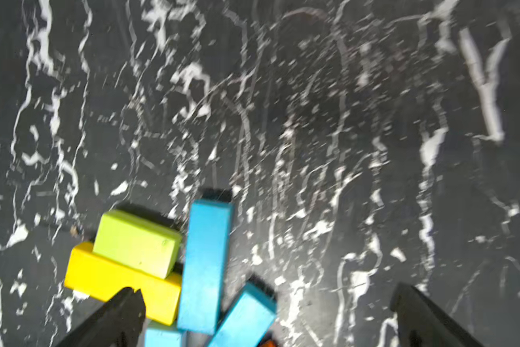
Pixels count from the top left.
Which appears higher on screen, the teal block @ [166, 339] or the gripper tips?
The gripper tips
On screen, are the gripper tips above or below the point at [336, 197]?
Below
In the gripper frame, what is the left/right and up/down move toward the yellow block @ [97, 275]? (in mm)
Left: 132 millimetres, down: 82 millimetres
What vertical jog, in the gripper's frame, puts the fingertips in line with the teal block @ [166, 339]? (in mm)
Down: 123 millimetres
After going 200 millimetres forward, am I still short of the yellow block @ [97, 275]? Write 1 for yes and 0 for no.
0
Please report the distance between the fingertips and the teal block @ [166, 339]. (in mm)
157 millimetres
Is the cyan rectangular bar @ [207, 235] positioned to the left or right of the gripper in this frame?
Left
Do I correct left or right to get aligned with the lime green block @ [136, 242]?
Left
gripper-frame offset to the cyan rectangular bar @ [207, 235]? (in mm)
Left: 48 millimetres, down: 55 millimetres, forward: 86 millimetres
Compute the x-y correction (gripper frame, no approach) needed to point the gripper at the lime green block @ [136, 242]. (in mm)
Left: 102 millimetres, down: 61 millimetres
